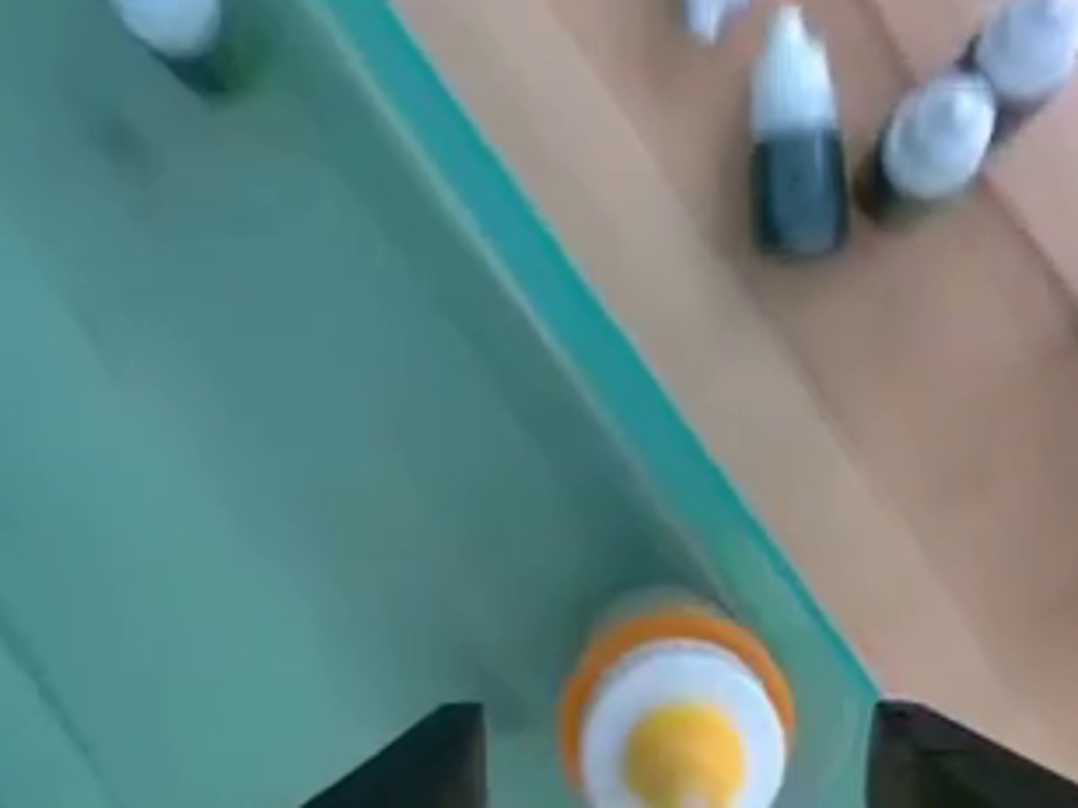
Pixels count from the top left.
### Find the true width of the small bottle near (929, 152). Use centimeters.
About 2.0 cm.

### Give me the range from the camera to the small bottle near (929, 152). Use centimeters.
About 20.3 cm.

